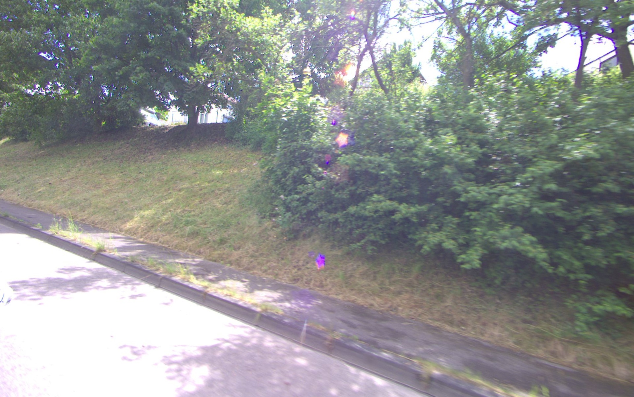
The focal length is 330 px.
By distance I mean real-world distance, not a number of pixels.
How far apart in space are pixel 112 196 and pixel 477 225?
11.0m

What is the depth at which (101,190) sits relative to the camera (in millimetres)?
11597

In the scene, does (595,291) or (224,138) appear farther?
(224,138)

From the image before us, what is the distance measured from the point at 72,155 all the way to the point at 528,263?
22995 mm

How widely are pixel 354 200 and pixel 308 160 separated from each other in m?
1.25

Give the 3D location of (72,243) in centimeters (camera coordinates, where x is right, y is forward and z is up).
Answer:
(-492, 653, -70)

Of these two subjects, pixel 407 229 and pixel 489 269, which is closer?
pixel 489 269

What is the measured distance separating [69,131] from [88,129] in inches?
71.4

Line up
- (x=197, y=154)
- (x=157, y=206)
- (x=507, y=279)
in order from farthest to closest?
(x=197, y=154) → (x=157, y=206) → (x=507, y=279)

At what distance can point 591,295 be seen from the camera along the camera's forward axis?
172 inches

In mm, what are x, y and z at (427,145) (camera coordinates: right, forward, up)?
(1577, 4718, 857)

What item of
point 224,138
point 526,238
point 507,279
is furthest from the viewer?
point 224,138

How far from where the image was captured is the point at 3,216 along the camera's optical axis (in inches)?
341

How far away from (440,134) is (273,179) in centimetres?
420

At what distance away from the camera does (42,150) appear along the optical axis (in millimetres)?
22677

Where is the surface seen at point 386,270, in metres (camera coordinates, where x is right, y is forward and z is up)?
(1.13, 5.45, -1.01)

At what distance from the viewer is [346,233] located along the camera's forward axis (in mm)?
6139

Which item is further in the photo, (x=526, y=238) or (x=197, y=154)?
(x=197, y=154)

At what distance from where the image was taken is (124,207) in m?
9.61

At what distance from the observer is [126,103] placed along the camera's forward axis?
15591mm

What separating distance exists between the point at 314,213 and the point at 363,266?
2.01m

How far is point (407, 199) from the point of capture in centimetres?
570

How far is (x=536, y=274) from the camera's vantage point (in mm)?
4827
